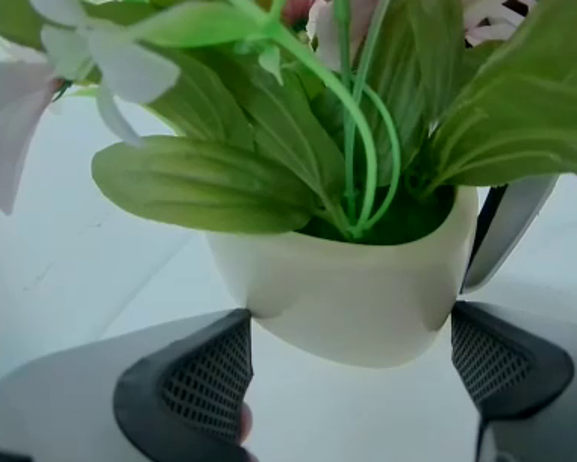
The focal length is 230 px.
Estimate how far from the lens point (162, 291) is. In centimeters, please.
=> Approximately 31.8 cm.
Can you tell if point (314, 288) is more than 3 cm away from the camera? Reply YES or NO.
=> YES.
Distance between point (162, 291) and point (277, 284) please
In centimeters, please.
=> Approximately 30.3 cm.
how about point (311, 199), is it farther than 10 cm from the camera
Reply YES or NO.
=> NO.
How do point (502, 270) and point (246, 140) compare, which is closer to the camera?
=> Point (246, 140).
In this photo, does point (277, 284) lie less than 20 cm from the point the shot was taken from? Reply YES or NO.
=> YES.
